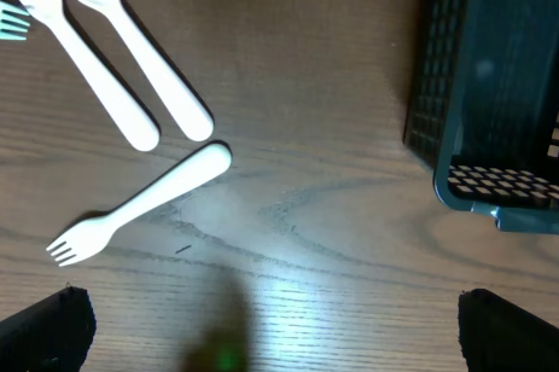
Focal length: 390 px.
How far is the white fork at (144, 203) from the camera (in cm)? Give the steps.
True size ≈ 16.0 cm
Endpoints: (54, 258), (230, 152)
Apparent size = √((230 − 54)² + (258 − 152)²) = 205 px
Depth = focal length × true size / apparent size = 390 × 16.0 / 205 = 30.4 cm
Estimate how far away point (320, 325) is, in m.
0.330
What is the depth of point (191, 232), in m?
0.304
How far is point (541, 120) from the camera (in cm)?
29.3
